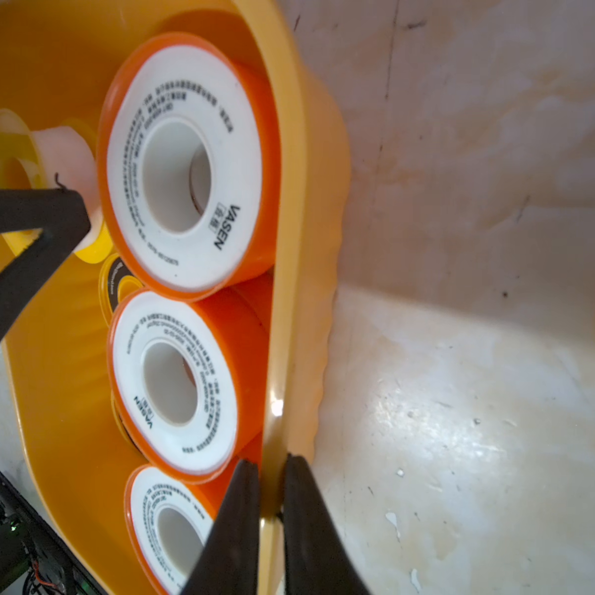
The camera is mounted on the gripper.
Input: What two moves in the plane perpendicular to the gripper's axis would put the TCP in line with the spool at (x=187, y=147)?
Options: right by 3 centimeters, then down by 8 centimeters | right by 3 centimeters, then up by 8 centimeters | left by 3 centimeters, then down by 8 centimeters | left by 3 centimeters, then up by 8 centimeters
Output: left by 3 centimeters, then up by 8 centimeters
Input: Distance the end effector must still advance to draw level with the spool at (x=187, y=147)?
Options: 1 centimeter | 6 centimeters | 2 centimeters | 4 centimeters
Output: 6 centimeters
